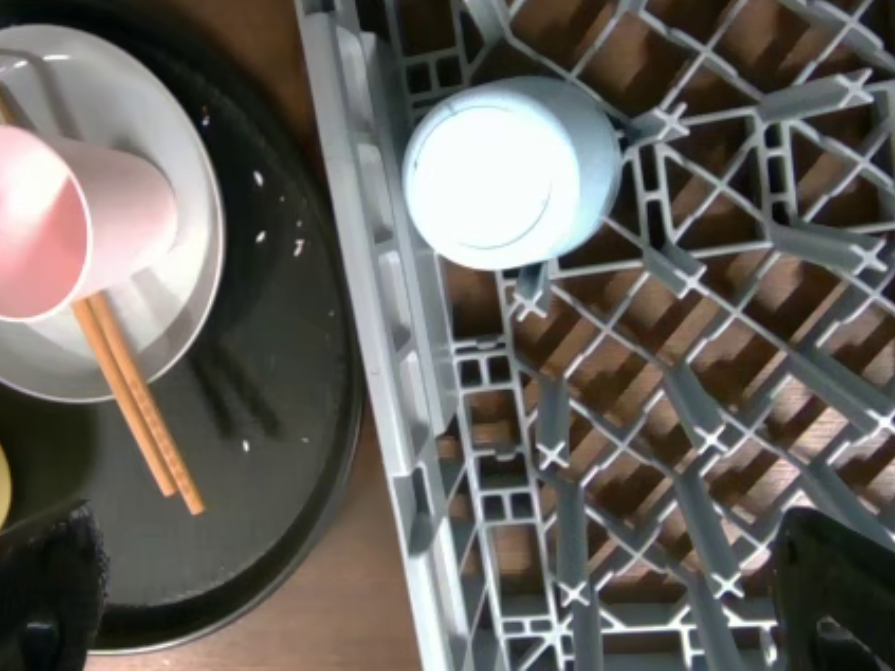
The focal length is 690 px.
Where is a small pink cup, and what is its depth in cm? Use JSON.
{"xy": [79, 197], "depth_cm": 26.4}
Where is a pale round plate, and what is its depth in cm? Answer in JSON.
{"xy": [87, 96], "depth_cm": 34.2}
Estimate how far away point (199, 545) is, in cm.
38.0
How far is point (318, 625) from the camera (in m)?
0.378
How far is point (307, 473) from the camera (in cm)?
35.9
